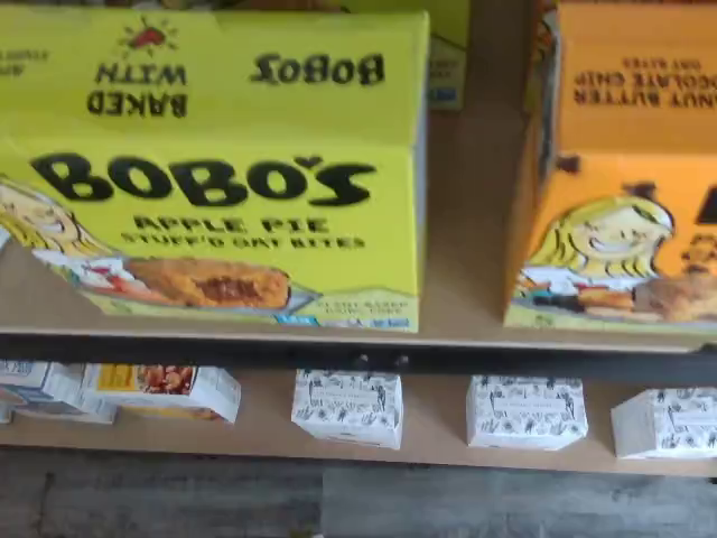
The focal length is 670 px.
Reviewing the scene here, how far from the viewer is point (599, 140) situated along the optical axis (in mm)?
178

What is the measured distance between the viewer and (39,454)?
41.41 inches

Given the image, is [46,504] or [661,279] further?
[46,504]

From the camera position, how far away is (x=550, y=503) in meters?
0.958

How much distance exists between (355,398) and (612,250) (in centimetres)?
57.6

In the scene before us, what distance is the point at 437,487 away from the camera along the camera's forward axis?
980 millimetres

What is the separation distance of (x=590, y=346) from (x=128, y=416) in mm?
823

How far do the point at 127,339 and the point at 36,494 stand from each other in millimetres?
843

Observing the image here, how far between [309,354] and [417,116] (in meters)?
0.188

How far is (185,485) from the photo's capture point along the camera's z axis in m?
1.015

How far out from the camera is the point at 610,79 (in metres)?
0.184

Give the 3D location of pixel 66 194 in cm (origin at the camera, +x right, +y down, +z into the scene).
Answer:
(-9.5, -2.7, 21.4)

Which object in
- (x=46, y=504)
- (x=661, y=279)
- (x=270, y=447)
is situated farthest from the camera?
(x=46, y=504)

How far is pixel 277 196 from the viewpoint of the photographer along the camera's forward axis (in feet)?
0.677

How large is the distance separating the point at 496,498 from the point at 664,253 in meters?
0.815

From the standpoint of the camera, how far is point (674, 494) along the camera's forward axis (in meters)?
0.948

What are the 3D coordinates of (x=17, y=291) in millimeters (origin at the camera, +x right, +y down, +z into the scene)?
(-177, 5, 344)

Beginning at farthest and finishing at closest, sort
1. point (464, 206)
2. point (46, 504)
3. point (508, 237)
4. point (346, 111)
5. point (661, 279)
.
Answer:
point (46, 504) → point (464, 206) → point (508, 237) → point (661, 279) → point (346, 111)

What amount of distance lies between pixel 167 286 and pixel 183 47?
11.5cm

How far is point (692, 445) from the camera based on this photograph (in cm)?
72.9

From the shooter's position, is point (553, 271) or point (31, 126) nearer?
point (31, 126)

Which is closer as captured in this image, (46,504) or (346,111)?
(346,111)

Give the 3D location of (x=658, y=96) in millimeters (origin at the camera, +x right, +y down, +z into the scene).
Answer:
(77, -49, 180)
